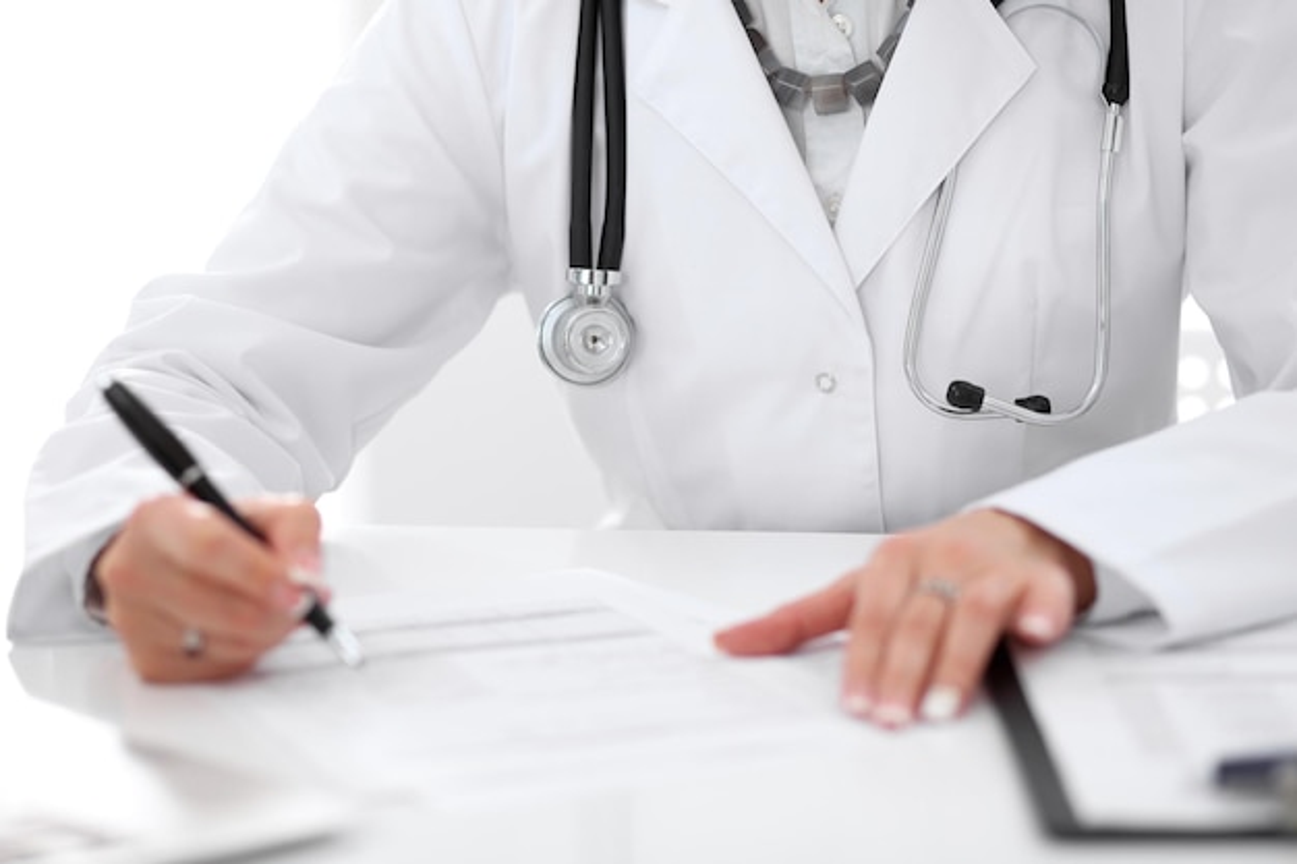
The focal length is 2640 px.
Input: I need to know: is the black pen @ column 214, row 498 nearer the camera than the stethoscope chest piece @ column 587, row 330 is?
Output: Yes.
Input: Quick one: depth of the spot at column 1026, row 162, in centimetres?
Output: 125 centimetres.
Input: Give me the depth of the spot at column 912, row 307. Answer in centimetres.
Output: 124 centimetres.
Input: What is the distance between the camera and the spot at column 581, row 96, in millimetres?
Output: 1282 millimetres.
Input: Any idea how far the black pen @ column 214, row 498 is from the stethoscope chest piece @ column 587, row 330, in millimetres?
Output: 357 millimetres.
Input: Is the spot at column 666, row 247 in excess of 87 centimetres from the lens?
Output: Yes.
